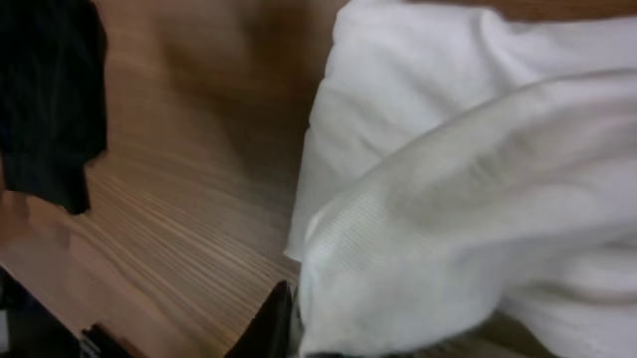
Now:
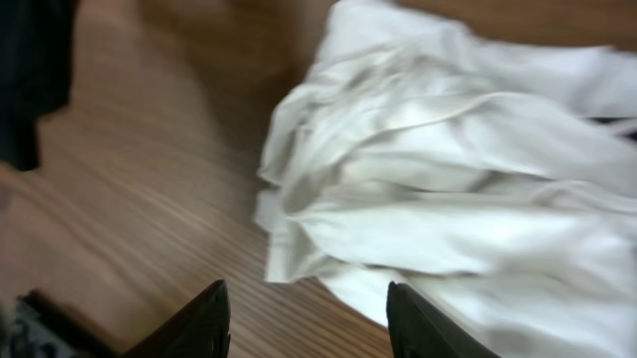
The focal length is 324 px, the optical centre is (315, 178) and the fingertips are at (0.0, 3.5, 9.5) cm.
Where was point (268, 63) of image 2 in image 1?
[275, 84]
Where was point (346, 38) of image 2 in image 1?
[353, 46]
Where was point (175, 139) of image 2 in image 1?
[200, 175]
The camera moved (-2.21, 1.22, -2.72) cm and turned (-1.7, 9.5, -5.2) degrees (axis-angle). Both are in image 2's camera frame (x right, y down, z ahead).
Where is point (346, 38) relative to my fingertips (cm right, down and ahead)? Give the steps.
In image 1: (353, 46)
Lens distortion: small
With the camera's turn undone = (353, 46) rotated by (1.7, -9.5, 5.2) degrees = (312, 37)
Shift in x = 312 - 346 = -34 px
Pixels from centre = 312 - 315 = -3 px
Depth = (focal length * move right - pixels from centre * move ahead) / shift = (324 * (-2.21) - (-3) * (-2.72)) / (-34) = (-716.04 - 8.16) / (-34) = -724.2 / (-34) = 21.3 cm
Right of the camera = (x - centre x) * depth / focal length = (346 - 315) * 21.3 / 324 = 2.0 cm
Down from the camera = (y - centre y) * depth / focal length = (38 - 178) * 21.3 / 324 = -9.2 cm
From the fingertips = (right, down, depth) - fingertips = (2.0, -9.2, 21.3) - (0.0, 3.5, 9.5) = (2.0, -12.7, 11.8) cm
Between the fingers? no
